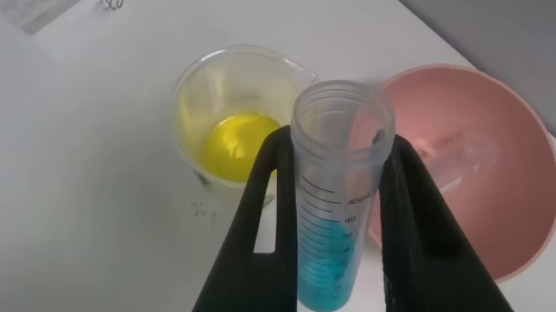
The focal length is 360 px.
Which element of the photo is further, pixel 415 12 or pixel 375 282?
pixel 415 12

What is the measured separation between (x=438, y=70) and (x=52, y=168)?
0.292 metres

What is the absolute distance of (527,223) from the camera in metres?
0.239

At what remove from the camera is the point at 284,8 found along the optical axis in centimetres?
33.0

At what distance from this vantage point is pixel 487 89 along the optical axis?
251 mm

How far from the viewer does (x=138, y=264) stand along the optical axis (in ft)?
0.886

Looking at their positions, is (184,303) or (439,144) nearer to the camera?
(184,303)

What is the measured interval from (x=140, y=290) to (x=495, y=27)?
1.131ft

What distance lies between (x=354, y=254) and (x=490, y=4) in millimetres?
251

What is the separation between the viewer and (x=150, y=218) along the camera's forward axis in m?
0.278

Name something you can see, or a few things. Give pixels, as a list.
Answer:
- empty clear tube (458, 159)

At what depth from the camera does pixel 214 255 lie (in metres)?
0.275

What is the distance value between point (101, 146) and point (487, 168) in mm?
304

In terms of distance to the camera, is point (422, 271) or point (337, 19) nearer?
point (422, 271)

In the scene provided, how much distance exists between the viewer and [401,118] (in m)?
0.279

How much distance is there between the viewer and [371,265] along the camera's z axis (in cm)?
28.1

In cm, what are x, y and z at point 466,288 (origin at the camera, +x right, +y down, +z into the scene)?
(3.7, 2.6, 6.8)

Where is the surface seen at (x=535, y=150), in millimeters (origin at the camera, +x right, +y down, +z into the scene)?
(185, -4, 244)
